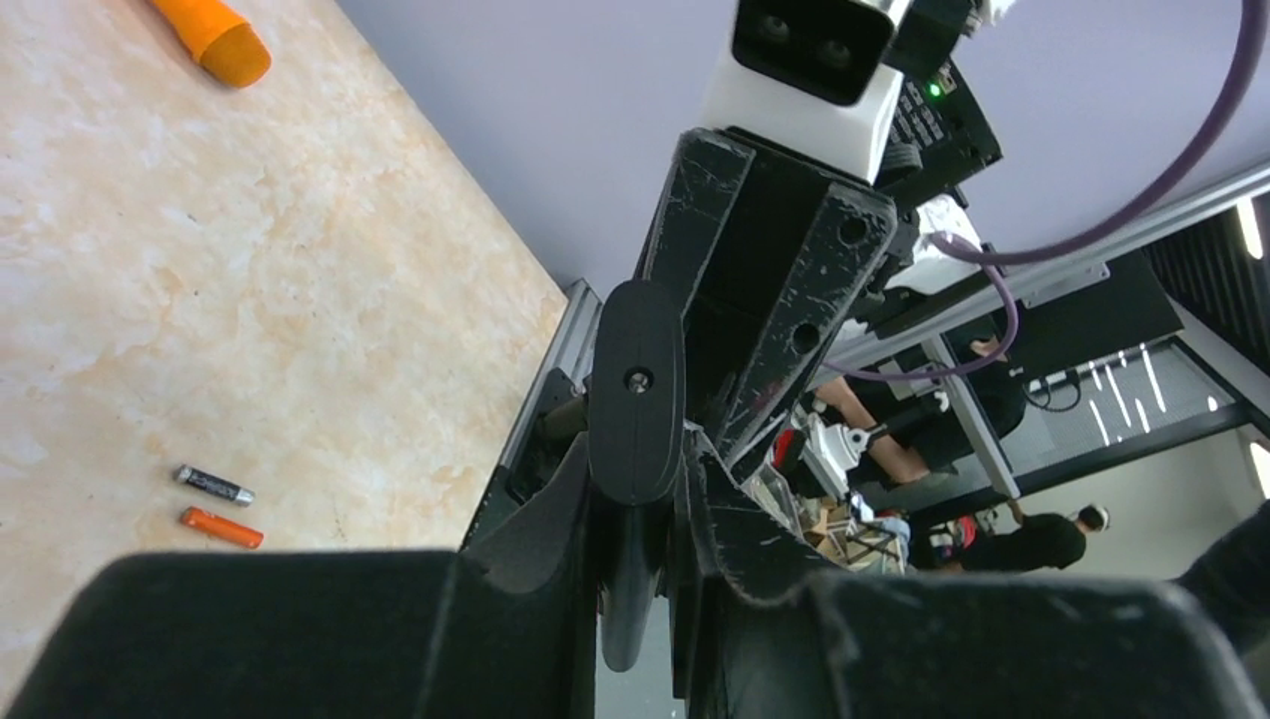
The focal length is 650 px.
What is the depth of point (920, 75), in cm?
18.0
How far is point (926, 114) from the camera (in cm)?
24.2
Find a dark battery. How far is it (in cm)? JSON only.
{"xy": [196, 478], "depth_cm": 36.2}
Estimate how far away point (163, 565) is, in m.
0.03
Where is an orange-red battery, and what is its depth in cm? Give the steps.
Pixel: (213, 525)
Edges: (184, 514), (260, 543)
Span in pixels = sqrt((260 - 184)^2 + (543 - 514)^2) = 81 px
True span: about 4.3 cm
Distance = focal length * true span / span in pixels = 650 * 4.3 / 81 = 34.5 cm
